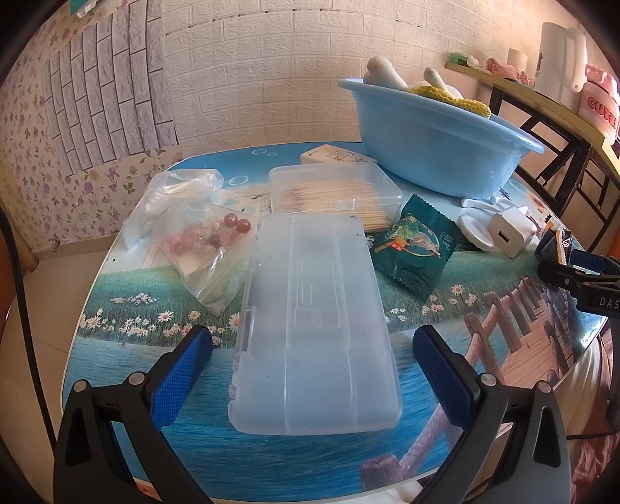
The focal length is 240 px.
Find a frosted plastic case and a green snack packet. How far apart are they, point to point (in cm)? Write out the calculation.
Frosted plastic case: at (315, 368), depth ≈ 7.6 cm
Green snack packet: at (414, 249), depth ≈ 14.2 cm
Difference in the image plane ≈ 7.8 cm
Depth difference = 14.2 − 7.6 = 6.6 cm
Straight-line distance = √(difference in the image plane² + depth difference²) = √(7.8² + 6.6²) = 10.2 cm
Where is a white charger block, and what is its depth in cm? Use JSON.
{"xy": [511, 230], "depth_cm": 14.6}
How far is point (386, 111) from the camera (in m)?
0.17
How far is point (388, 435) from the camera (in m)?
0.08
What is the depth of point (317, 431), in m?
0.06
